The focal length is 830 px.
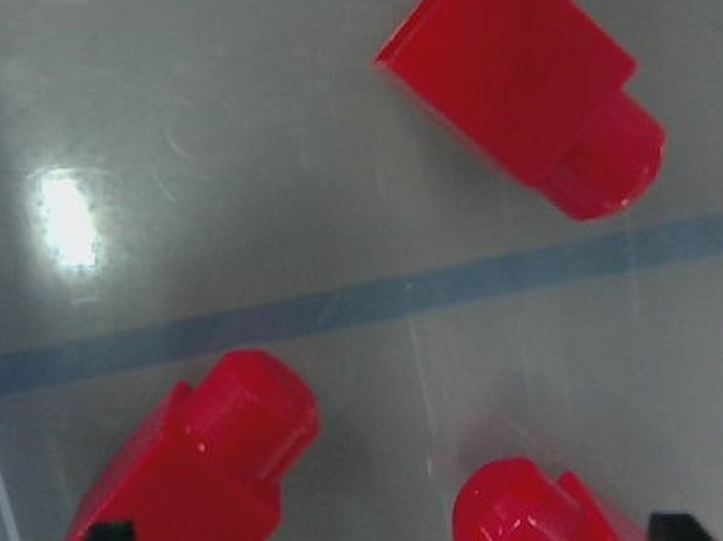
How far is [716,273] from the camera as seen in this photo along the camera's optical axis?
0.204 m

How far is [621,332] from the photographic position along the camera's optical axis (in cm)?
20.6

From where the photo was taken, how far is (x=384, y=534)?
0.214 metres

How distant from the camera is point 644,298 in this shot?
0.204 m

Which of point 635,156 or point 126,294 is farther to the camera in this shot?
point 126,294

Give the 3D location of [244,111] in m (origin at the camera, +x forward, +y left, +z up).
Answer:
(0.185, 0.026, 0.036)

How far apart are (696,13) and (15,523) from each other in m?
0.202

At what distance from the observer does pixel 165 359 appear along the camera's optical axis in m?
0.198

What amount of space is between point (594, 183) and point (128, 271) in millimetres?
105

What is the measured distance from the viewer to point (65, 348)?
0.195 m

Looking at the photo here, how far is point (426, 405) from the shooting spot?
206 mm

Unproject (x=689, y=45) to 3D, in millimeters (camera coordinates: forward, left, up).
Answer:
(190, -74, 51)

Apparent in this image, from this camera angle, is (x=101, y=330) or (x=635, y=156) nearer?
(x=635, y=156)

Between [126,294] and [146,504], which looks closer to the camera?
[146,504]

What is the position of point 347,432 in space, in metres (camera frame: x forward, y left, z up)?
(0.206, 0.004, -0.040)

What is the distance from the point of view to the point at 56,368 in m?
0.196

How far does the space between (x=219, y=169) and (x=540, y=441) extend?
4.08 inches

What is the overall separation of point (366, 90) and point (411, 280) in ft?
0.150

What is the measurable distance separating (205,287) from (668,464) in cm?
12.4

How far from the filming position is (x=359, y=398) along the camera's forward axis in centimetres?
20.4

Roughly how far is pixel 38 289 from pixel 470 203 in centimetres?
10.3
